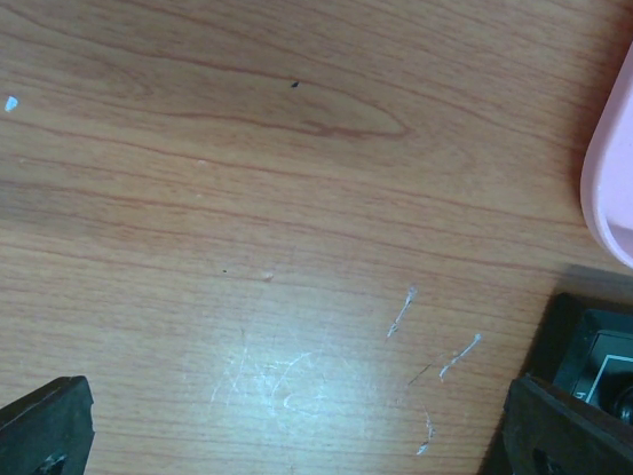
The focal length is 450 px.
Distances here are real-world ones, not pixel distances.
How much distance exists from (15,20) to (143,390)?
4.36 inches

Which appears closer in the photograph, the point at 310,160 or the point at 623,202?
the point at 310,160

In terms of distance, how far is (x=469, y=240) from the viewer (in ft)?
0.490

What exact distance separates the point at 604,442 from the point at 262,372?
0.336 ft

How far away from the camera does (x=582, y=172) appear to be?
14.3cm

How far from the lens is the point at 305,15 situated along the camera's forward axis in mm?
121

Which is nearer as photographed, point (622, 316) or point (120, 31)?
point (120, 31)

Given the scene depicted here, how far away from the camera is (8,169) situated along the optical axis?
0.116 meters

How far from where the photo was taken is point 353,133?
0.434ft

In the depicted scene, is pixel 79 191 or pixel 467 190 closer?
pixel 79 191

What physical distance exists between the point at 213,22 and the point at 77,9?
0.111 ft

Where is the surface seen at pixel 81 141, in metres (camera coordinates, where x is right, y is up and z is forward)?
(-0.063, 0.026, 0.118)

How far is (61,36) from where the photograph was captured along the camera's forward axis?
110 millimetres

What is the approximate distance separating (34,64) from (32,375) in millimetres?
91

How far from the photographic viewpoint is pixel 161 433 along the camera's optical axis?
0.147 m

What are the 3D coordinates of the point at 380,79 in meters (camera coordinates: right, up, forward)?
(0.018, 0.045, 0.129)

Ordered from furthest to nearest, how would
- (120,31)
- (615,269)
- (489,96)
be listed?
1. (615,269)
2. (489,96)
3. (120,31)

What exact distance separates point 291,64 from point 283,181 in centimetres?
3.2

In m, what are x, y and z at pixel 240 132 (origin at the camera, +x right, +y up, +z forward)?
(-0.021, 0.030, 0.126)

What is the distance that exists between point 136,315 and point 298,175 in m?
0.065

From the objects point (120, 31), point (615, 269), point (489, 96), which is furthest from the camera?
point (615, 269)

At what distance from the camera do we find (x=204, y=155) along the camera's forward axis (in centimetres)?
12.5

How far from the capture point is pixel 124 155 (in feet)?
0.397
